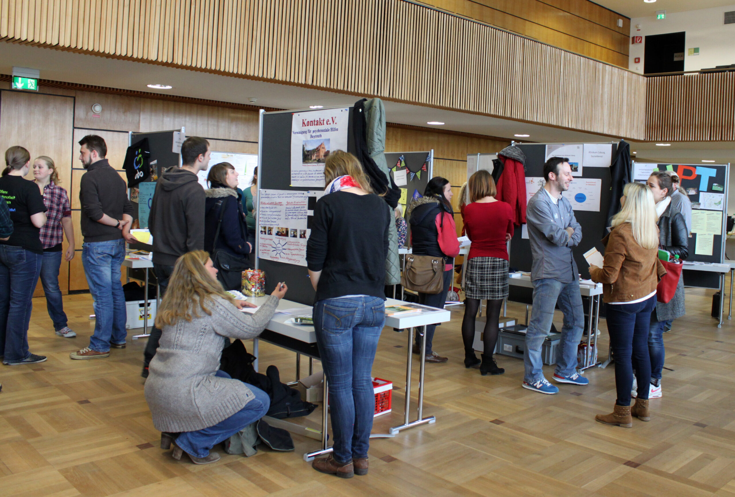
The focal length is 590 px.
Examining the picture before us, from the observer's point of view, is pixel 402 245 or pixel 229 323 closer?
pixel 229 323

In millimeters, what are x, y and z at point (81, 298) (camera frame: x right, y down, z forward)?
(-3520, 616, 7242)

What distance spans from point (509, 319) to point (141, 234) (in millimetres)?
3507

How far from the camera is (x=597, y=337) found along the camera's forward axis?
5777 millimetres

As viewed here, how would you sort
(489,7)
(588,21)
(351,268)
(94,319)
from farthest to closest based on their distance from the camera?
(588,21) > (489,7) > (94,319) > (351,268)

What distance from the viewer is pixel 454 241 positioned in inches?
185

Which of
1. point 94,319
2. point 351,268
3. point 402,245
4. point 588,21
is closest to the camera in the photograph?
point 351,268

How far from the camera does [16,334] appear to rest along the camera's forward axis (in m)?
4.30

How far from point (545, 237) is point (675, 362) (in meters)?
2.17

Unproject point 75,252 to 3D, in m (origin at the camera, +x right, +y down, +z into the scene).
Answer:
(-3.74, 0.06, 7.52)

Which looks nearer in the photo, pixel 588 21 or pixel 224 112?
pixel 224 112

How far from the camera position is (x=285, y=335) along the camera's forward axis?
2.99 meters

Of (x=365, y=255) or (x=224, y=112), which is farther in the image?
(x=224, y=112)

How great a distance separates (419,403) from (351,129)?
63.4 inches

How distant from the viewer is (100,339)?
4652 millimetres

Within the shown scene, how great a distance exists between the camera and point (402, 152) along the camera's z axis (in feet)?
32.1

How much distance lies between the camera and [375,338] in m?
2.72

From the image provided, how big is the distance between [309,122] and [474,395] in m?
2.14

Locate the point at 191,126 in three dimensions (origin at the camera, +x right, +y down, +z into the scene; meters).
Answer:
(-2.49, -1.72, 8.30)

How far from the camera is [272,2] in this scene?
6391 millimetres

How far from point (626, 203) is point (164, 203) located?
2806 mm

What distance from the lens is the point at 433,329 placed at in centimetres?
487

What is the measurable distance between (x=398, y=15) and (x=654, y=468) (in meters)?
6.25
